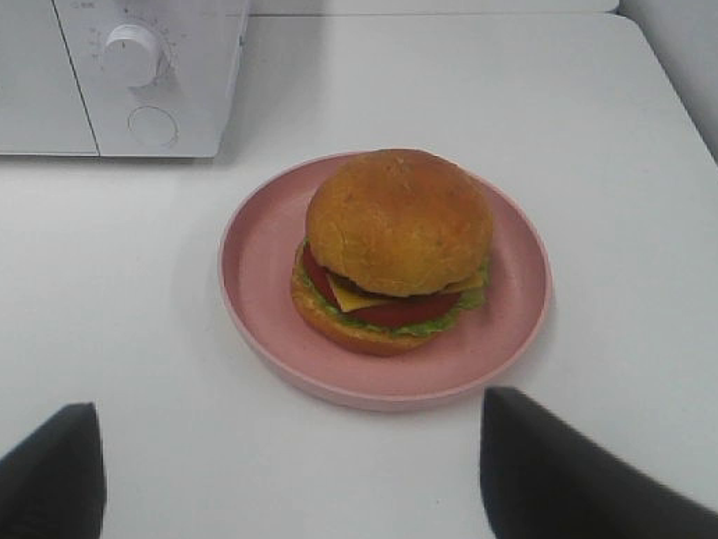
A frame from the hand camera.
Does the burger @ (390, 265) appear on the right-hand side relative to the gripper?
yes

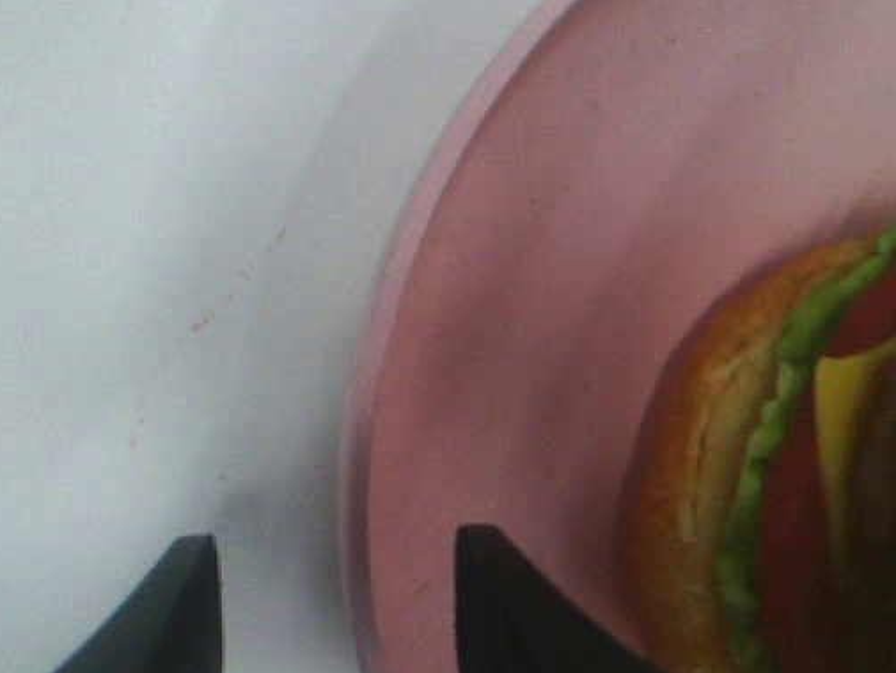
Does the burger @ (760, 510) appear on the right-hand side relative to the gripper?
yes

